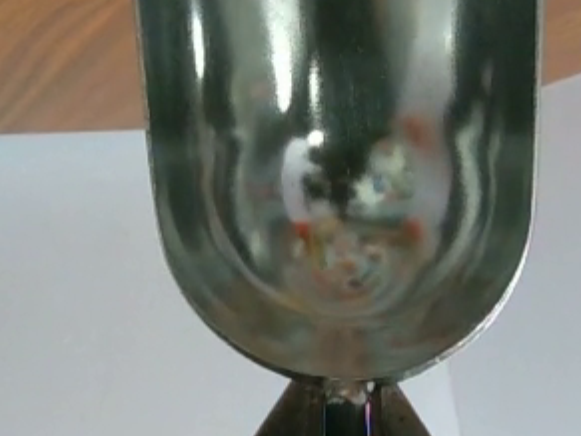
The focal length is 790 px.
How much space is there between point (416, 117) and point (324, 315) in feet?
0.10

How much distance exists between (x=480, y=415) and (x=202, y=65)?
0.74 m

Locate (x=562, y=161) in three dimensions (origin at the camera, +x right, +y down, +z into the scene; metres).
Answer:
(0.239, -0.050, 0.680)

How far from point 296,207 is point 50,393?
52.8 centimetres

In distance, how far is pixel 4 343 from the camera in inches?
22.87

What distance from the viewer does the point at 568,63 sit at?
61.1 cm

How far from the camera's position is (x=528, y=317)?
72.4cm

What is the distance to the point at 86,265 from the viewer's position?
62.3 cm

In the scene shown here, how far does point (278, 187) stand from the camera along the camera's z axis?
11.3 centimetres

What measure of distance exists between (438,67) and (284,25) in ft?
0.07

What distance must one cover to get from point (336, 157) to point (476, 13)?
0.088 feet

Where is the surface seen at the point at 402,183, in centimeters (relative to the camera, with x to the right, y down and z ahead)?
(1.6, -0.5, 11.1)

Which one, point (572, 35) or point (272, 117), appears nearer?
point (272, 117)

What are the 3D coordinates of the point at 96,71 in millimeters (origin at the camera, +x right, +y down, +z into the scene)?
(-104, -79, 440)

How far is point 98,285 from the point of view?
626mm

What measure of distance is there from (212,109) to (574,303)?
0.63 meters

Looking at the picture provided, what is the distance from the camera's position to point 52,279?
23.88 inches

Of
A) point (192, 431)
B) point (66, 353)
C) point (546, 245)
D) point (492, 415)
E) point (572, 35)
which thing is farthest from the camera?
point (492, 415)

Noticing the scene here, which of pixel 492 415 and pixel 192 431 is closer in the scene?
pixel 192 431

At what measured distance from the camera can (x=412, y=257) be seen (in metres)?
0.11

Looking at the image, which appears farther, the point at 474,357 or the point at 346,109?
the point at 474,357

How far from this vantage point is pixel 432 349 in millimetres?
114

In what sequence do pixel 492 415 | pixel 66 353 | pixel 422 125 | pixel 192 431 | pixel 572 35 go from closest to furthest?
1. pixel 422 125
2. pixel 572 35
3. pixel 66 353
4. pixel 192 431
5. pixel 492 415
